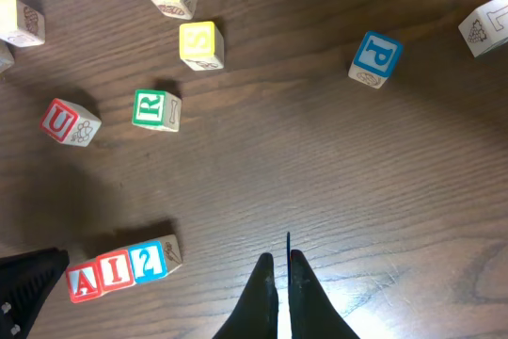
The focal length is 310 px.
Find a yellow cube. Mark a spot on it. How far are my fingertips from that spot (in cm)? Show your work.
Where the fingertips would meet: at (275, 280), depth ~ 9.5 cm
Yellow cube: at (201, 40), depth ~ 25.0 cm
Forward = object depth - fingertip depth = 25.0 - 9.5 = 15.5 cm
Right of the fingertips ~ -6.1 cm
Down from the fingertips ~ -13.9 cm
Total distance = sqrt(forward**2 + right**2 + down**2) = sqrt(15.5**2 + (-6.1)**2 + (-13.9)**2) = 21.7 cm
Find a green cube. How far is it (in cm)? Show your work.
Location: (156, 116)
Opposite edges: (133, 108), (180, 112)
Size in pixels = sqrt((180 - 133)**2 + (112 - 108)**2) = 47 px
Real size ~ 3.9 cm
Depth = focal length * real size / size in pixels = 310 * 3.9 / 47 = 25.7 cm
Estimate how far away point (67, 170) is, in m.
0.29
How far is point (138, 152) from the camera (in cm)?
28.6
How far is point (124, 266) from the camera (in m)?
0.25
